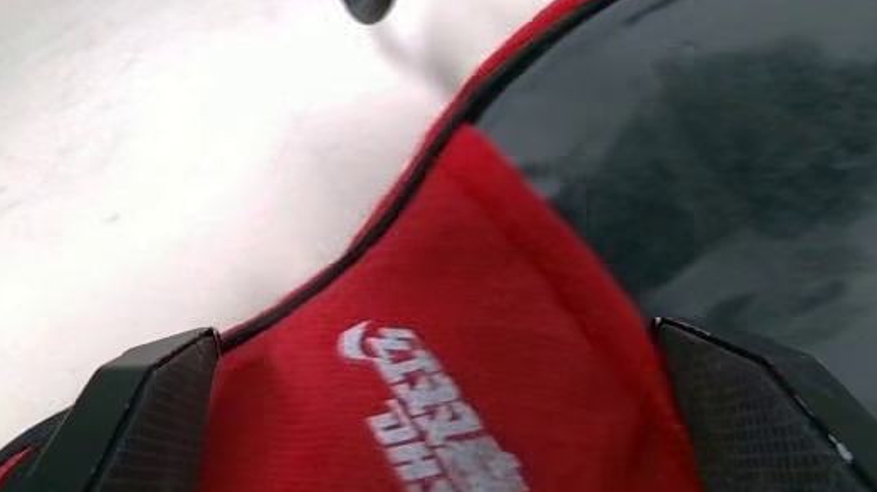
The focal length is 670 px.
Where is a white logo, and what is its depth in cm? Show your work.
Location: (451, 467)
Endpoints: (380, 444), (460, 399)
Size in the image = √((460 - 380)² + (444 - 399)²) = 92 px
True size ≈ 1.3 cm
Distance = focal length × true size / size in the image = 670 × 1.3 / 92 = 9.5 cm
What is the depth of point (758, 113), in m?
0.113
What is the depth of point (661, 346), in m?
0.098
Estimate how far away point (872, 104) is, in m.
0.111
